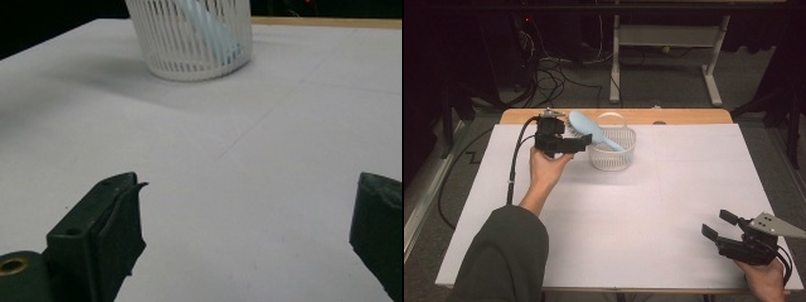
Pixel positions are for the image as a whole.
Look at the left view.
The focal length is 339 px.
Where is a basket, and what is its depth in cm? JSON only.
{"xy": [190, 38], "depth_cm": 31.5}
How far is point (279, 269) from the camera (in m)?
0.17
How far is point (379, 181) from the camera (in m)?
0.10
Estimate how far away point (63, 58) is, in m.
0.49
